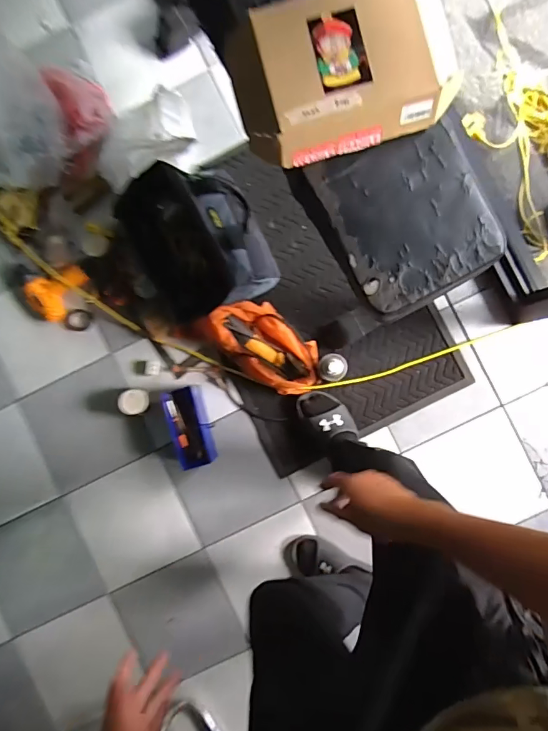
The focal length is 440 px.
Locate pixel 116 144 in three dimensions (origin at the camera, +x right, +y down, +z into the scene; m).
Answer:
(-0.417, -0.585, 1.154)

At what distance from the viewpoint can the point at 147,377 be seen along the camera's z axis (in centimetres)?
118.5

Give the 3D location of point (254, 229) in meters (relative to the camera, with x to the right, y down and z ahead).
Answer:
(-0.051, -0.352, 1.131)

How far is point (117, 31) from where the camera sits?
1.24m

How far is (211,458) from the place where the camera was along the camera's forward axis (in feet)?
3.79

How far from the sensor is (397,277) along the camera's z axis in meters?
0.75

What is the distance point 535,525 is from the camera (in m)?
1.16

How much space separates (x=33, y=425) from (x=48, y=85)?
929 millimetres

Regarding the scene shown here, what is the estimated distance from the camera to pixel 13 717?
1225 millimetres

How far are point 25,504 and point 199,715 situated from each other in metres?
0.75

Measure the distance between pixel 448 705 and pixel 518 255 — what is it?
3.353 feet

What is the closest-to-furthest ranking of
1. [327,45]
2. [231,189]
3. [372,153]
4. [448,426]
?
1. [327,45]
2. [372,153]
3. [231,189]
4. [448,426]

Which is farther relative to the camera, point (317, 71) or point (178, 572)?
point (178, 572)

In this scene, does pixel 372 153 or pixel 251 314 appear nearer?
pixel 372 153

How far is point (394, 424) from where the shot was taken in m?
1.19

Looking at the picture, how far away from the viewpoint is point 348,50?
684 mm

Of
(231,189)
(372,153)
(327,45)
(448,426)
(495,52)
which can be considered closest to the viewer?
(327,45)

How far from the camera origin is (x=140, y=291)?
3.808 feet

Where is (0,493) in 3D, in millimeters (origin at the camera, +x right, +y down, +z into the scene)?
(-793, 372, 1264)

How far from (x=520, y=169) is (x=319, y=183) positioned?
0.95 meters

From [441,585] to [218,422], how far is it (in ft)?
2.56

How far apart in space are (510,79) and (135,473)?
169.0 centimetres
